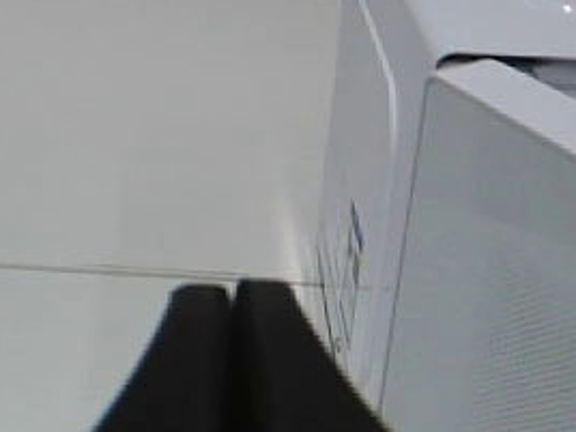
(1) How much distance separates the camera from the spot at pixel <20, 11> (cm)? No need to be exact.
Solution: 105 cm
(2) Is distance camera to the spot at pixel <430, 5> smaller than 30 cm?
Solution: no
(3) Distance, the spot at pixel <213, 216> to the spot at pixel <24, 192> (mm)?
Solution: 138 mm
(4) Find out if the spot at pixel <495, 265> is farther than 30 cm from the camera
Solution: yes
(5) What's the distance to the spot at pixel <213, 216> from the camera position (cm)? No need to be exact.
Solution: 76 cm
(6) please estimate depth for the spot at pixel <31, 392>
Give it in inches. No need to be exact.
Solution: 23 in
